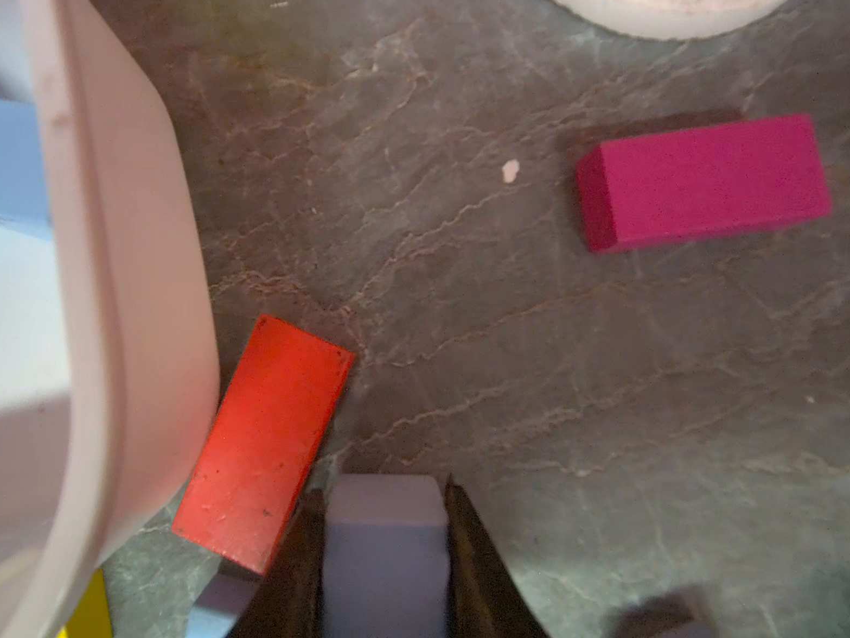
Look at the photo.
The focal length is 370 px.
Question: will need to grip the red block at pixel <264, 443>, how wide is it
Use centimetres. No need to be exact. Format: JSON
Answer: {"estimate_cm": 3}

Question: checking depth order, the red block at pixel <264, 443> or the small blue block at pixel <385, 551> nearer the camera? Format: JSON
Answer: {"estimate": "small blue block"}

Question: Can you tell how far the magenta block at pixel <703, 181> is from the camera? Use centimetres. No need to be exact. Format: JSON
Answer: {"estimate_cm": 10}

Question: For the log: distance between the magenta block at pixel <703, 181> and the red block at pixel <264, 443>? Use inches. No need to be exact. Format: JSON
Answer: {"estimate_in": 6}

